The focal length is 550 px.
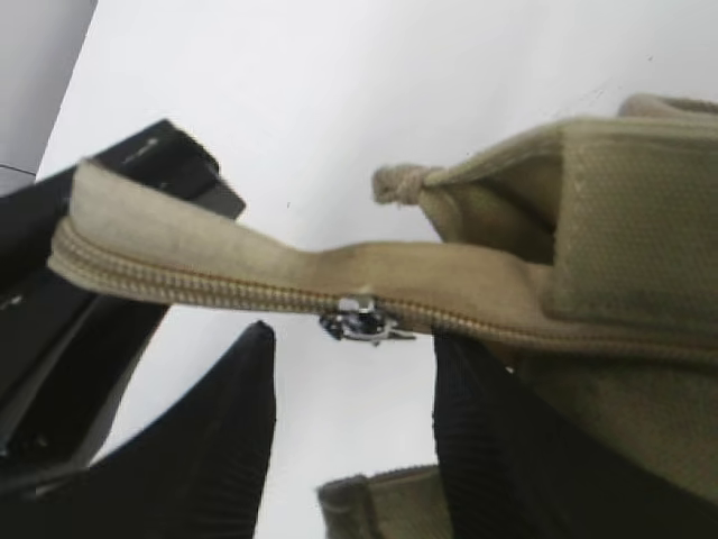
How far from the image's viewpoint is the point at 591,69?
30.8cm

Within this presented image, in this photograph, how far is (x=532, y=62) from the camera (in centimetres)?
32.5

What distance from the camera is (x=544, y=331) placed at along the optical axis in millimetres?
112

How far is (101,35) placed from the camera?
0.527 metres

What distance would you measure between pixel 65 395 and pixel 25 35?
1.940ft

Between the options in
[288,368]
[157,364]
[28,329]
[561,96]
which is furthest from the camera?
[157,364]

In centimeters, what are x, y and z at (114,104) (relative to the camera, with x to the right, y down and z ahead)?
(-22.5, -13.2, 50.7)

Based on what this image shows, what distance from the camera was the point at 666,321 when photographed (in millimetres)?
107

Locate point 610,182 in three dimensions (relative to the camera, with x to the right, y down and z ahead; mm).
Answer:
(50, -13, 111)

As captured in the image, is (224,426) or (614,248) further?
(614,248)

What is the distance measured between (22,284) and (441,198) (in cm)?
9.1

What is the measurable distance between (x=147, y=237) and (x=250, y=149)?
0.335 m

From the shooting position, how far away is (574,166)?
114mm

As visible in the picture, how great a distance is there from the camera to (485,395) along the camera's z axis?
0.087m

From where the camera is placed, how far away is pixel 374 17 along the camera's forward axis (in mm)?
382

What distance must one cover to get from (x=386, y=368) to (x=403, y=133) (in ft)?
0.502

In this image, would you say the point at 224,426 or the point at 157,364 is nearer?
the point at 224,426
